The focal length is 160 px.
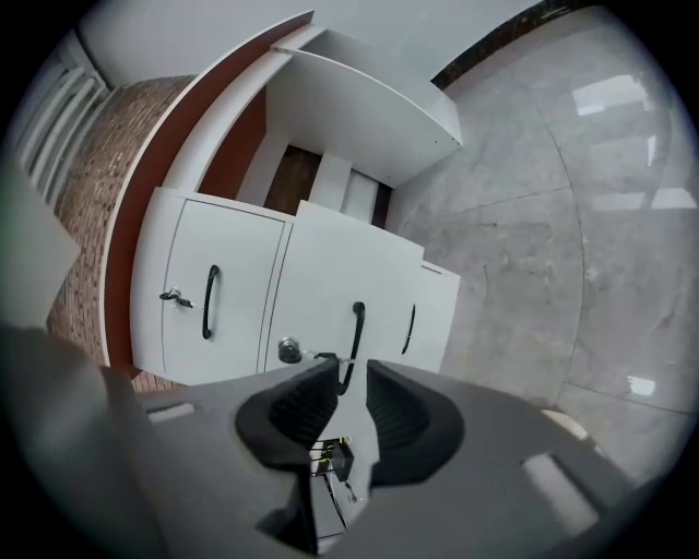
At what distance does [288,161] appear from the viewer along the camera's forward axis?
756 mm

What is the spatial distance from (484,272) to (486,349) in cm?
20.6

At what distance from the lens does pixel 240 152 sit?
45.8 cm

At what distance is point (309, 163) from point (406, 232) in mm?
655

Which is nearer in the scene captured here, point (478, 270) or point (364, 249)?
point (364, 249)

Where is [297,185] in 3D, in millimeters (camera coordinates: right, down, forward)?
(-277, -509, 793)

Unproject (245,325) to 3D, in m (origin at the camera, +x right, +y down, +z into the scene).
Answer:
(-0.175, 0.077, 0.245)

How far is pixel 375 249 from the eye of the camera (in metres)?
0.300

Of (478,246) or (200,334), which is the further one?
(478,246)

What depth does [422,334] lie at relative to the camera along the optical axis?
0.392m

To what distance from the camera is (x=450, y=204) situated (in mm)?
522

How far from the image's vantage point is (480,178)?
1.360ft

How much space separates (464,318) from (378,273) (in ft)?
1.048

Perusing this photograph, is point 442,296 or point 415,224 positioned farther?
point 415,224

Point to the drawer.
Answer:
[328, 274]

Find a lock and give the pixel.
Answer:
(288,348)

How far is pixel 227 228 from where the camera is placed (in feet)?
0.747

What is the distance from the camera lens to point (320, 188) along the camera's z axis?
2.339 ft

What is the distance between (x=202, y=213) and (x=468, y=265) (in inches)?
25.20
